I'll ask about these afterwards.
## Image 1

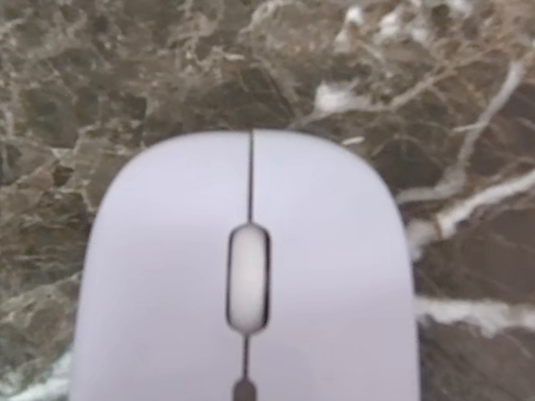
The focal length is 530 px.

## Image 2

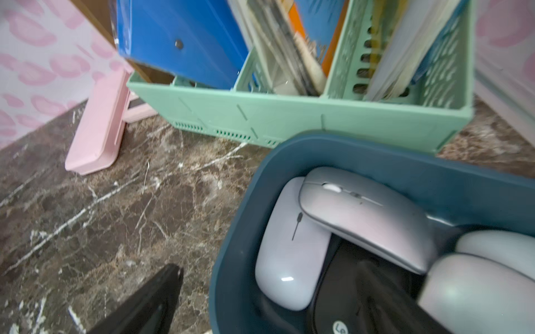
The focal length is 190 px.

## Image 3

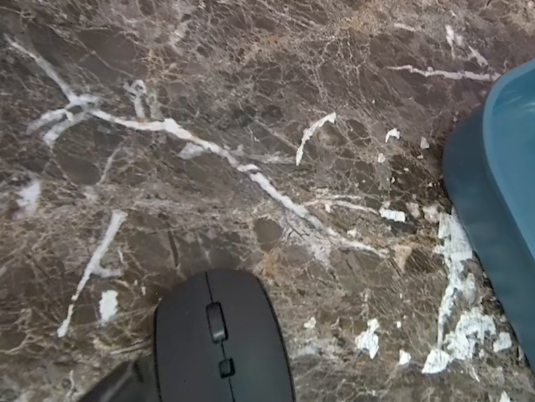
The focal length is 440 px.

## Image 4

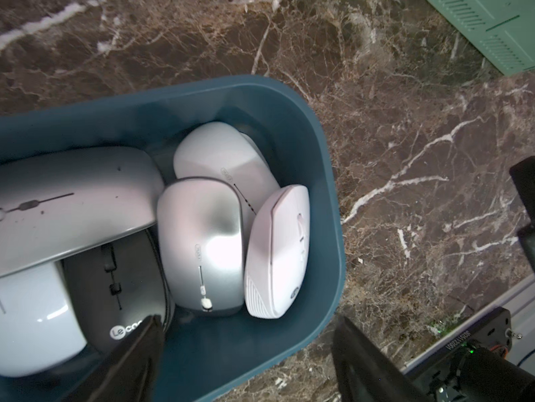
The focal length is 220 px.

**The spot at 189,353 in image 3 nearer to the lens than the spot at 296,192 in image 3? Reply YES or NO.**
YES

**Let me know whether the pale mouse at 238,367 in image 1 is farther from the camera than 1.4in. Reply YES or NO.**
YES

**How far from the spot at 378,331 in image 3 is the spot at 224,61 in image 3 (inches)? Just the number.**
6.8

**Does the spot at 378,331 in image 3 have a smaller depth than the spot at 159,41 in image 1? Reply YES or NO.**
NO

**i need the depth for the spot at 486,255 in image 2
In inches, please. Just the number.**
5.0

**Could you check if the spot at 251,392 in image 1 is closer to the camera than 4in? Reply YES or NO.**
YES

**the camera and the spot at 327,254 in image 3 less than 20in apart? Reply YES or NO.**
YES

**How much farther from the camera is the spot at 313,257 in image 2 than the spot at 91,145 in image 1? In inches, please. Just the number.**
2.0

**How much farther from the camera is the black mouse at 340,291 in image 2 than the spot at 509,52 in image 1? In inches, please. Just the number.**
1.2

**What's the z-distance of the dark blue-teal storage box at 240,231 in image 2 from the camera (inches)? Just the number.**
6.2

